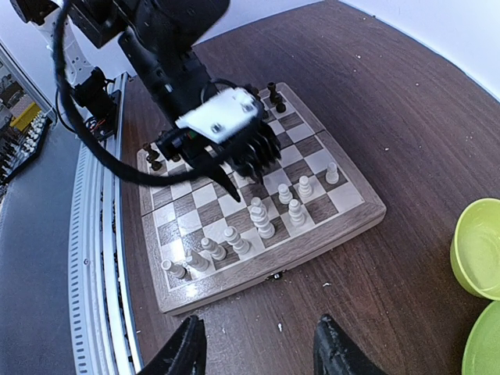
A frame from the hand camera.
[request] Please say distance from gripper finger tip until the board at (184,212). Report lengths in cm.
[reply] About 26.4 centimeters straight-line.
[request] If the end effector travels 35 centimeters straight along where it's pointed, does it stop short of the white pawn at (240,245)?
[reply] No
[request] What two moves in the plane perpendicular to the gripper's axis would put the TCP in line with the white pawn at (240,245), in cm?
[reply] You'd move 1.7 centimeters to the left and 8.9 centimeters down.
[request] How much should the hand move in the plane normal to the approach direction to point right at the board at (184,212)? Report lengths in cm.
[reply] To center the board at (184,212) on the tool axis, the gripper moves 9.3 centimeters to the left and 8.2 centimeters down.
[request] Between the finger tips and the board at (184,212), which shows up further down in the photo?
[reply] In the photo, the finger tips appear further down.
